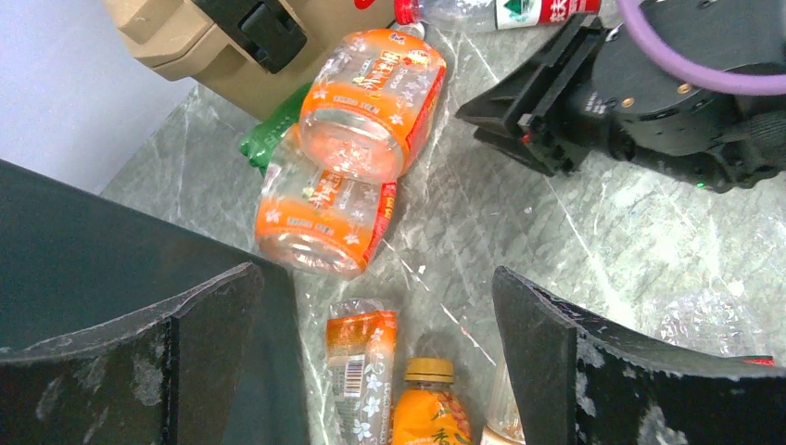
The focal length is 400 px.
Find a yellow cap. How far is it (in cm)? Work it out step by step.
Location: (426, 370)
Edges: (407, 368), (453, 371)
Size in pixels = √((453 − 407)² + (371 − 368)²) = 46 px
True size ≈ 3.7 cm
Distance from the camera = focal length × true size ÷ size in pixels = 400 × 3.7 ÷ 46 = 32.2 cm
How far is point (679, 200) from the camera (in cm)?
31.9
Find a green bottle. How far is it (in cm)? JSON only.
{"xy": [258, 144], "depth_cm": 42.5}
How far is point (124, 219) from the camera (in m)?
0.258
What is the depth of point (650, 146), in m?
0.206
